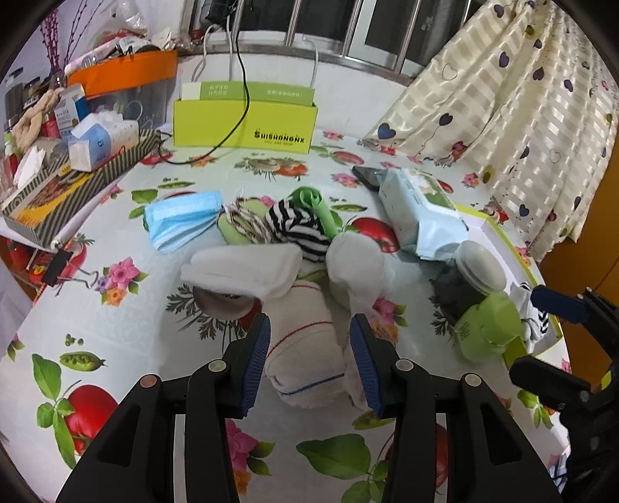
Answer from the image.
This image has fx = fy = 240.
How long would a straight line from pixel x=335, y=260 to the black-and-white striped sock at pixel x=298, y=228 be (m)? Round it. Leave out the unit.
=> 0.04
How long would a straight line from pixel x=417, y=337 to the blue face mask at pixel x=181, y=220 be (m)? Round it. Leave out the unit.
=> 0.25
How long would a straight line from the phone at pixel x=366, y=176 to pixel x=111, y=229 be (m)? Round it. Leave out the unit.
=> 0.39
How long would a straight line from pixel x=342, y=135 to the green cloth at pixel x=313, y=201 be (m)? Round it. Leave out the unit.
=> 0.48
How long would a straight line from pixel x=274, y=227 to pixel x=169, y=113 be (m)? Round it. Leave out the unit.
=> 0.60
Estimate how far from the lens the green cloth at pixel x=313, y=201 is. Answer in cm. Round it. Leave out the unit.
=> 19
